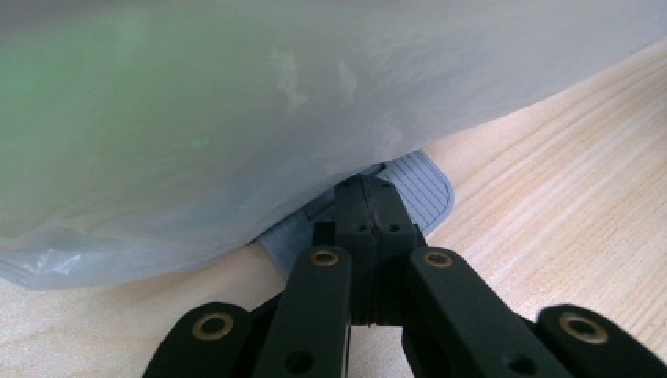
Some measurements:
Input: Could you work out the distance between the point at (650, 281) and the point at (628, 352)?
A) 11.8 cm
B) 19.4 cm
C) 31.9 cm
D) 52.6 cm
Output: A
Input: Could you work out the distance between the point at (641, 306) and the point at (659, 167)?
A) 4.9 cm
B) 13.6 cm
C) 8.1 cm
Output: C
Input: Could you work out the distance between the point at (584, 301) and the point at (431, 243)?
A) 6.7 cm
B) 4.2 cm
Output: A
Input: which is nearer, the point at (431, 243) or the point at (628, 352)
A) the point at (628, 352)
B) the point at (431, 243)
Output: A
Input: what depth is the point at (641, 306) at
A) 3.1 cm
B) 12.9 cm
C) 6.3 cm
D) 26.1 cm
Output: B
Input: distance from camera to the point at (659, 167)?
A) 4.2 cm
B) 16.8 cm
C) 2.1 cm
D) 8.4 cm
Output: B
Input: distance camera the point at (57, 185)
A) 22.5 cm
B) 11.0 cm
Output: B
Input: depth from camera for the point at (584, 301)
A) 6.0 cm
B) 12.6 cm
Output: B
